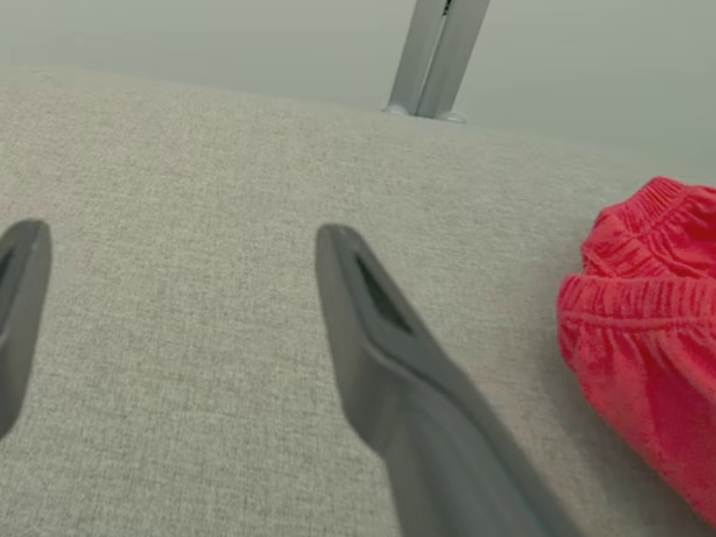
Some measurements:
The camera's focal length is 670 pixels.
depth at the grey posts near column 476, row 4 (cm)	74.6
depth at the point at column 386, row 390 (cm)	8.5
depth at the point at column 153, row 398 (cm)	22.5
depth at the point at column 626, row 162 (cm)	46.9
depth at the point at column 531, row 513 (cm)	7.1
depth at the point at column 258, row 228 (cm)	31.1
